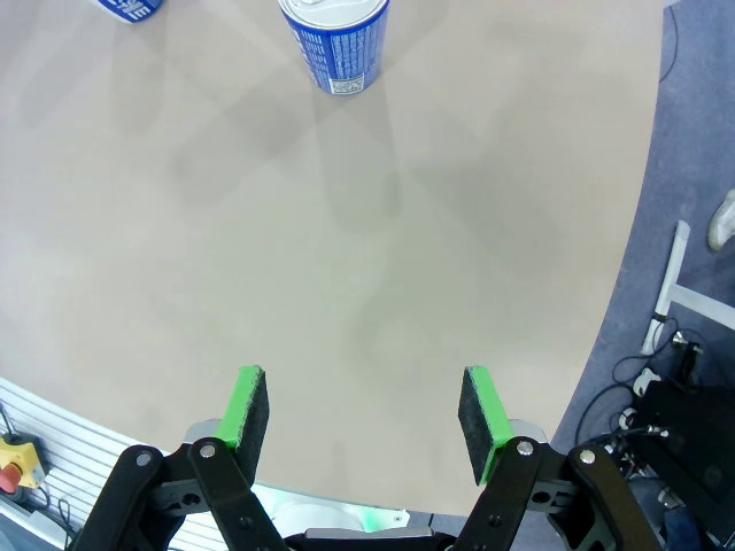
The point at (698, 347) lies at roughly 1.154 m from the camera.
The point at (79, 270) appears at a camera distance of 0.305 m.
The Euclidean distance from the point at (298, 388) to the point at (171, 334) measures 0.117 m.
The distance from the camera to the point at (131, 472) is 0.079 m.
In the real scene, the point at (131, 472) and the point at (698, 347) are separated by 1.663 m, point to point.
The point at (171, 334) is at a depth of 0.321 m.
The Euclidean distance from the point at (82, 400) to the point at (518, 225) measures 0.437 m.
